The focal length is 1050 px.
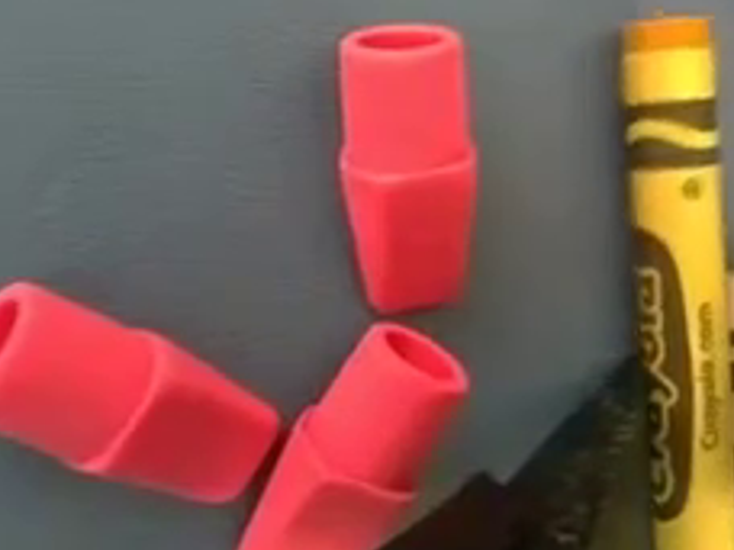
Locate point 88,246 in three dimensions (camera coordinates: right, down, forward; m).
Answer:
(-0.022, -0.003, 0.093)

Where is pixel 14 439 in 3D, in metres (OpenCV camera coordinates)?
(-0.028, 0.013, 0.094)

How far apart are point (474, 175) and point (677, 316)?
0.076 ft

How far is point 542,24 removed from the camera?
0.320 feet

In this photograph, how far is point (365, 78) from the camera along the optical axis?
8.6 centimetres

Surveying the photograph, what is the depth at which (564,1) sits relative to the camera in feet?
0.320

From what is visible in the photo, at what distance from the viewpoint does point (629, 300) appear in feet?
0.341

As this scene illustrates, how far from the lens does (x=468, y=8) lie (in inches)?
3.78

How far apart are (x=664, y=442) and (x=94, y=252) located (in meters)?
0.052

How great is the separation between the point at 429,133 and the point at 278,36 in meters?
0.016

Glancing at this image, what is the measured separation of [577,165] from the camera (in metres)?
0.101

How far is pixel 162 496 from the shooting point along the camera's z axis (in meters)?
0.097

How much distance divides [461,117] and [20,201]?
3.6 cm

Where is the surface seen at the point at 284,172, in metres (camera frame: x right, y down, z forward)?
(-0.007, -0.009, 0.095)

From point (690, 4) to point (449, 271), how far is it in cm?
3.7

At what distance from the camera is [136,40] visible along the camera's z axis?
9.1 cm

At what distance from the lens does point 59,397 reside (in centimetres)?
8.5
